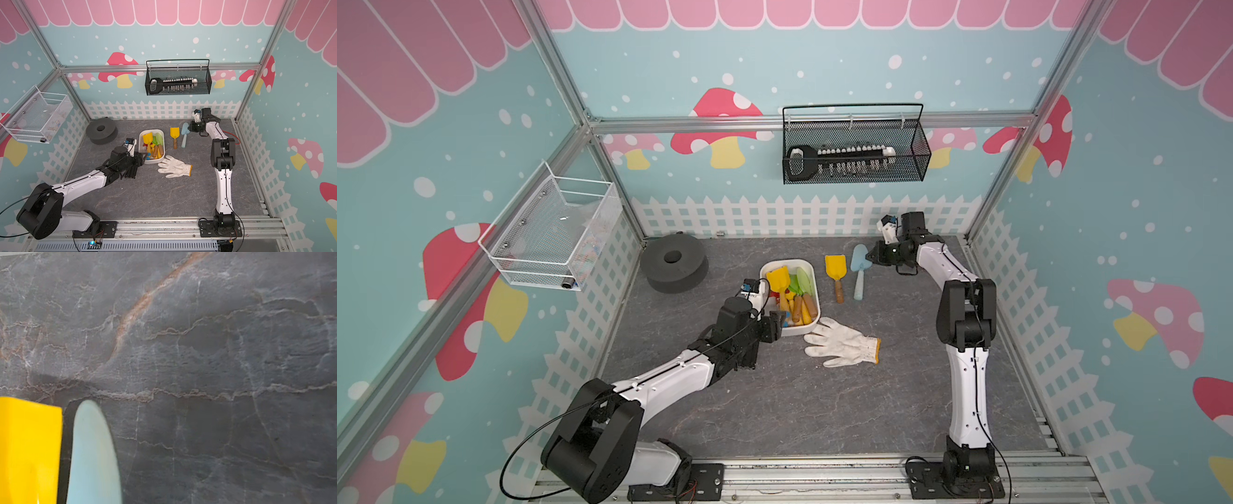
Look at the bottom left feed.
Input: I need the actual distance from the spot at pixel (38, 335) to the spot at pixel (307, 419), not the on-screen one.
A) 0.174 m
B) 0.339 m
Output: A
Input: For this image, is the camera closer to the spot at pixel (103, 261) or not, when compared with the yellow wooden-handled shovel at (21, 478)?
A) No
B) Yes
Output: A
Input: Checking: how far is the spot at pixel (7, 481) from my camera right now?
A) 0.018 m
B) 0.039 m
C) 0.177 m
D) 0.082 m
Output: C
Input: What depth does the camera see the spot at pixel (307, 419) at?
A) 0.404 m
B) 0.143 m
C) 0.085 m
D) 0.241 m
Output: B
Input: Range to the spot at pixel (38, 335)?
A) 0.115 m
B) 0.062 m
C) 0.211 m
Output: C
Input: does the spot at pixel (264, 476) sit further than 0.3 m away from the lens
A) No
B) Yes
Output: A
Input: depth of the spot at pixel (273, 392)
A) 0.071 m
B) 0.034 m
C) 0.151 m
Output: C
